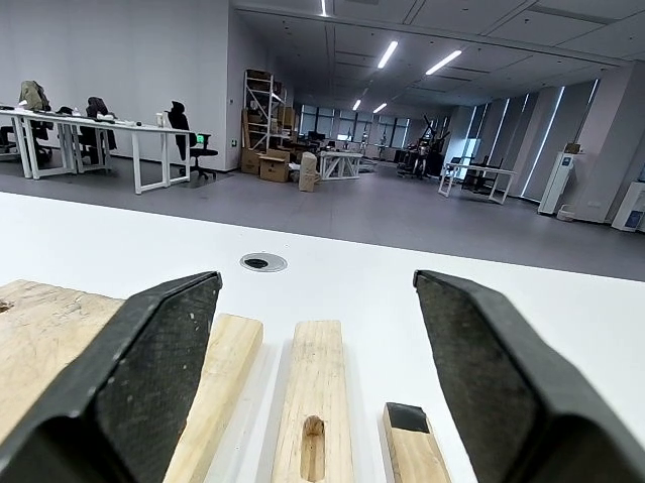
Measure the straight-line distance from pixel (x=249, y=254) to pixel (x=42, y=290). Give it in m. 0.208 m
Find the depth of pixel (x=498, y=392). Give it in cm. 5.8 cm
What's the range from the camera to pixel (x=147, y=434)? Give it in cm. 6.0 cm
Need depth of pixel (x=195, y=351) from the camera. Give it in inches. 3.2 in
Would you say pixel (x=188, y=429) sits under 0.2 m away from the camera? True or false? true
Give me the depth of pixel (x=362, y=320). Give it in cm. 28.6 cm
